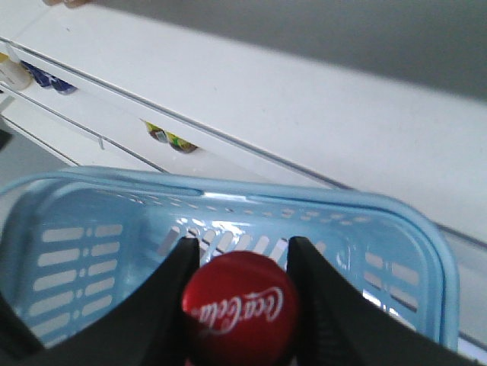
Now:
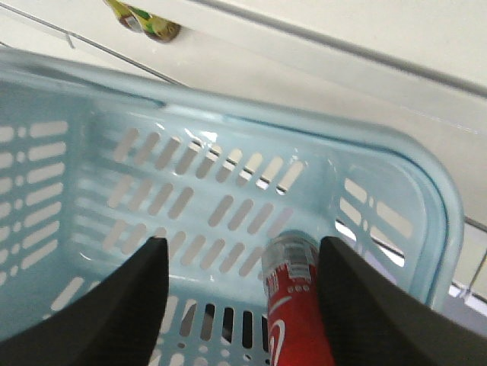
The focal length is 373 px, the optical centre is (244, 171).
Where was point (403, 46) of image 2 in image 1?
[374, 186]
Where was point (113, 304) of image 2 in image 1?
on the gripper
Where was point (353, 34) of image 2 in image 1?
[338, 174]
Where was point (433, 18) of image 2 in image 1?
[395, 168]
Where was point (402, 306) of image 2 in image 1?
on the gripper
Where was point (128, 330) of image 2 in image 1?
on the gripper
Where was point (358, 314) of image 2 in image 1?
on the gripper
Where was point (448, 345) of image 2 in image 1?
on the gripper
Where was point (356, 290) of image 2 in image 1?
on the gripper
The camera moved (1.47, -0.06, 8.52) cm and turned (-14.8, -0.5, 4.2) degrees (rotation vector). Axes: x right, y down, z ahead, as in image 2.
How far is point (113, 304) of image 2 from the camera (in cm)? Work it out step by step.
Same point in image 1: it moves with the camera, so can't triangulate
Depth ~ 7.8 cm
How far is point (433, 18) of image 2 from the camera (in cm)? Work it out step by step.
Same point in image 1: (395, 168)
Lens distortion: small
With the camera's turn undone = (395, 168) rotated by (14.8, 0.5, -4.2) degrees = (401, 57)
Shift in y = 57 - 18 = 39 px
Pixels from centre = 57 - 171 = -114 px
Depth = (focal length * move down - pixels from centre * move ahead) / shift = (373 * (-0.06) - (-114) * 8.52) / 39 = (-22.38 - (-971.28)) / 39 = 948.9 / 39 = 24.3 cm
